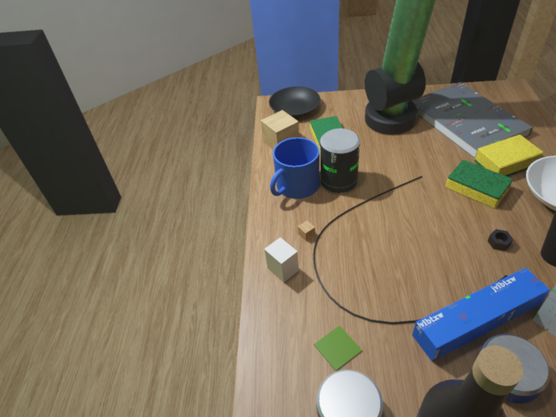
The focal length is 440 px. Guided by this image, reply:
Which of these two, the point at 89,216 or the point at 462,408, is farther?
the point at 89,216

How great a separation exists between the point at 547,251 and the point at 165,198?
1770 mm

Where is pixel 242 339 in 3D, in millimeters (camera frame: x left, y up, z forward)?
(54, -201, 675)

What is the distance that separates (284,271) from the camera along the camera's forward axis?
0.72 metres

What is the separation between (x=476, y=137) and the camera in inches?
36.74

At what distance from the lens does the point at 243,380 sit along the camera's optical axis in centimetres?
63.1

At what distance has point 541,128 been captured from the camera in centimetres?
97.0

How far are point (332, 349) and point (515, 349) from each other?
247 millimetres

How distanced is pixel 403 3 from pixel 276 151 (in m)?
0.35

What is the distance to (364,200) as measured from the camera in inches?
33.86

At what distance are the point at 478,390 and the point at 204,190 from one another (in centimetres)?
194.6

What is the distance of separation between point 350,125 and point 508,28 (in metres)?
1.72

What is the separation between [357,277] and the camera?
2.417 feet

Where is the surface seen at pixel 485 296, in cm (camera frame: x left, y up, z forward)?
(-30.4, -13.0, 64.6)

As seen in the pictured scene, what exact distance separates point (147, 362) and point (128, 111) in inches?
67.52

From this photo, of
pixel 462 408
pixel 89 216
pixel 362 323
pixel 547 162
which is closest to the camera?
pixel 462 408

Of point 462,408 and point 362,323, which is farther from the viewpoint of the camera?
point 362,323

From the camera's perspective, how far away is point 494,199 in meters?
0.81

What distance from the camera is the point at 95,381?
5.073ft

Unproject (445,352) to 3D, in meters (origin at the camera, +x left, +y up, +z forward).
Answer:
(-0.238, -0.204, 0.625)

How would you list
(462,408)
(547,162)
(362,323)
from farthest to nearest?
(547,162)
(362,323)
(462,408)

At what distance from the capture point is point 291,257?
2.352ft
